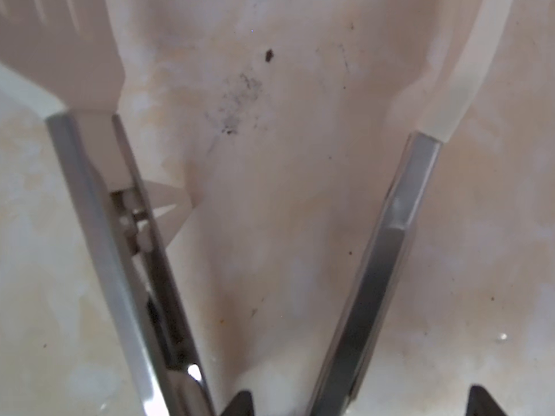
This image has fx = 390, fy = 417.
Relative to the camera, pixel (x=74, y=363) sits at a depth of 147 mm.
From the lens, pixel (x=156, y=271) is about 112 mm away.
The estimated depth of pixel (x=538, y=8) from the camera is 113 mm.
The range from the camera to pixel (x=290, y=300) is 131 mm.
